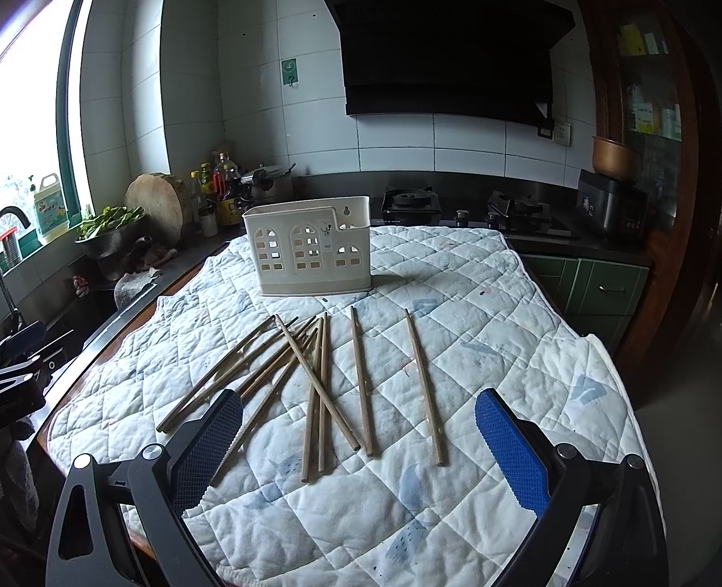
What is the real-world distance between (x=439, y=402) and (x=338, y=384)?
0.106m

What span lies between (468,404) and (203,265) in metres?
0.673

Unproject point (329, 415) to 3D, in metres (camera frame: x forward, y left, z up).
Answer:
(0.257, 0.030, -0.116)

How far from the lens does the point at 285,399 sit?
27.5 centimetres

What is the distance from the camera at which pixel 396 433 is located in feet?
0.773

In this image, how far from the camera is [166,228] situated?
0.789 metres

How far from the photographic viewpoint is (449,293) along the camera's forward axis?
439mm

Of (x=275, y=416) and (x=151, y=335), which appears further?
(x=151, y=335)

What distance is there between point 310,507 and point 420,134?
4.137 ft

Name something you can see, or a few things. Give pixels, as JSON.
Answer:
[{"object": "cooker", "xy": [609, 213]}, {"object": "gas hob", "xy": [469, 207]}]

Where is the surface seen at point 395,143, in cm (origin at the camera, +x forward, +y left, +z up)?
(111.0, -14.7, 64.1)

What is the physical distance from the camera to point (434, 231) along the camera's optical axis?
697 millimetres

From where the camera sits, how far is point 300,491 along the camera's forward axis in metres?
0.186

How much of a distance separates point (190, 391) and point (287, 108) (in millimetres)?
1237

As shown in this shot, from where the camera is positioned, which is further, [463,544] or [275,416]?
[275,416]

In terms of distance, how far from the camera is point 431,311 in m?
0.402

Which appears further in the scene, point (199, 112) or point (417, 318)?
point (199, 112)

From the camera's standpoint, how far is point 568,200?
1055mm
